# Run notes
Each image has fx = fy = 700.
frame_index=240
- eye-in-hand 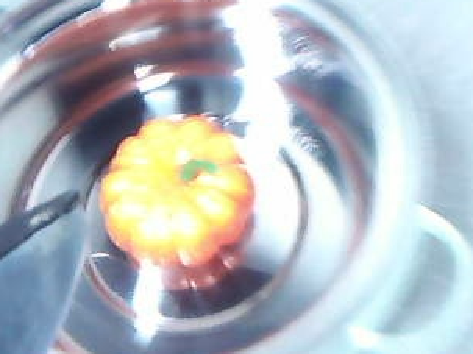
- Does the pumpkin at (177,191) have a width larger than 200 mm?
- Nope
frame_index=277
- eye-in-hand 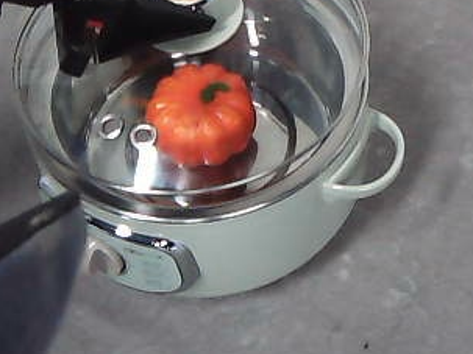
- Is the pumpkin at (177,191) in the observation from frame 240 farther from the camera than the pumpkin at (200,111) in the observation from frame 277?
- Nope
